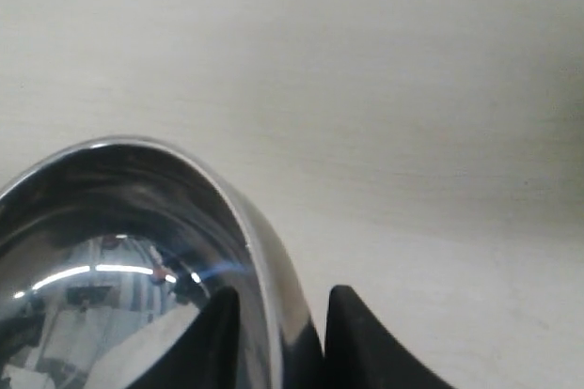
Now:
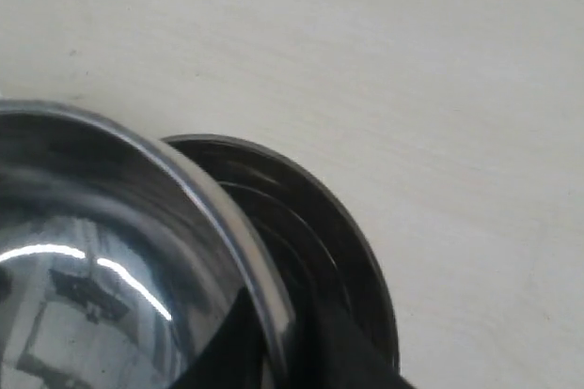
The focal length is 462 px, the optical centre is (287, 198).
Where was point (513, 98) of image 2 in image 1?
[445, 95]
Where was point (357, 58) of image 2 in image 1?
[280, 86]
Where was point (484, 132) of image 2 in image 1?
[423, 132]
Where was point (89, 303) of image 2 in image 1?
moved
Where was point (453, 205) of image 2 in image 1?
[408, 212]
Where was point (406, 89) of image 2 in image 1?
[335, 106]
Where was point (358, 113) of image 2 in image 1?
[289, 137]
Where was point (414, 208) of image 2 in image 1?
[365, 223]
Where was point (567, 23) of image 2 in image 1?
[480, 20]
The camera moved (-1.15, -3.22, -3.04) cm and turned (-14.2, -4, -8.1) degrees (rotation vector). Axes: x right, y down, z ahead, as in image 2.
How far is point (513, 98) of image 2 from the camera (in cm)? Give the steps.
Same point in image 1: (445, 95)
Lens distortion: small
Without the rotation = (445, 95) rotated by (14.2, 4, 8.1) degrees = (521, -10)
Disparity in y = -10 - 98 = -108 px
Pixels from centre = -10 - 198 = -208 px
Depth = (focal length * move down - pixels from centre * move ahead) / disparity = (462 * (-3.22) - (-208) * (-3.04)) / (-108) = (-1487.64 - 632.32) / (-108) = -2119.96 / (-108) = 19.6 cm
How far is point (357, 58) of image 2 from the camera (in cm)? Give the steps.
Same point in image 1: (280, 86)
Lens distortion: small
Without the rotation = (280, 86) rotated by (14.2, 4, 8.1) degrees = (339, -43)
Disparity in y = -43 - 58 = -101 px
Pixels from centre = -43 - 198 = -241 px
Depth = (focal length * move down - pixels from centre * move ahead) / disparity = (462 * (-3.22) - (-241) * (-3.04)) / (-101) = (-1487.64 - 732.64) / (-101) = -2220.28 / (-101) = 22.0 cm
